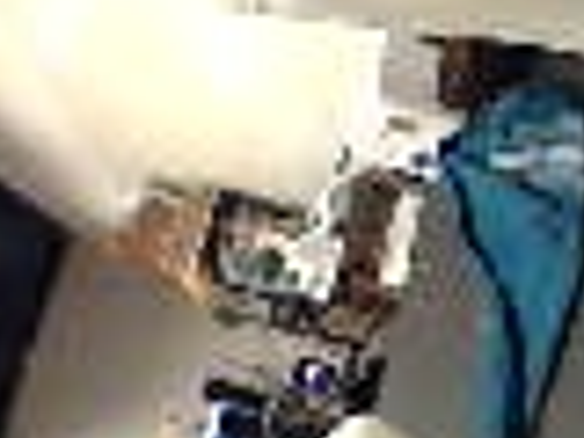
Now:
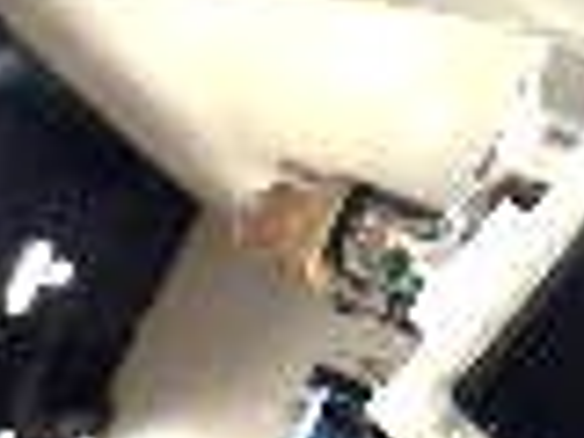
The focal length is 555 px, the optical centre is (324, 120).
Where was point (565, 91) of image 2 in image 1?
[401, 81]
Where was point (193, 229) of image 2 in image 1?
[64, 263]
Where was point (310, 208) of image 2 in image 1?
[181, 222]
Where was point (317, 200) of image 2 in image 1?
[187, 213]
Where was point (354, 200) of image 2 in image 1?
[223, 209]
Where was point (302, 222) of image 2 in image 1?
[175, 237]
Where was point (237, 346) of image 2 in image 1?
[123, 376]
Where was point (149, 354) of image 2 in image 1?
[37, 395]
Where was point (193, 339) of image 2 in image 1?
[78, 375]
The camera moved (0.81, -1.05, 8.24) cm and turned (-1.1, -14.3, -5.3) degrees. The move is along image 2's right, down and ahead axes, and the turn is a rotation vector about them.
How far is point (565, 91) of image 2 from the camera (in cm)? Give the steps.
Same point in image 1: (401, 81)
Lens distortion: too large to triangulate
Estimated depth ≈ 81.2 cm
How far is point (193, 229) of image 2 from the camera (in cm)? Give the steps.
Same point in image 1: (64, 263)
Lens distortion: too large to triangulate
Estimated depth ≈ 584.2 cm
